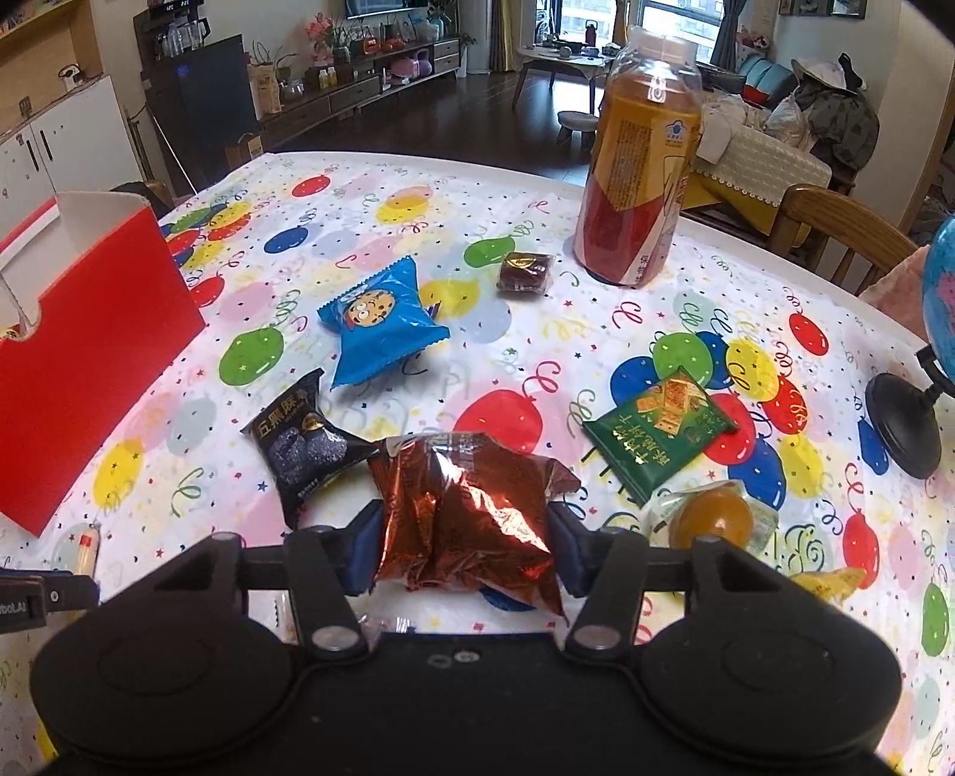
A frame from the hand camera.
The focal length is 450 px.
### the small dark candy @ (524, 272), width
roughly 0.032m

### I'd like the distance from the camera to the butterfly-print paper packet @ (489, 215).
I can't answer that: there isn't a butterfly-print paper packet in the photo.

### Locate the green packet and estimate the distance from the camera (meters).
(656, 430), 0.215m

### Find the crumpled copper foil packet. Give the pixel, then the depth in meters.
(472, 496), 0.135m

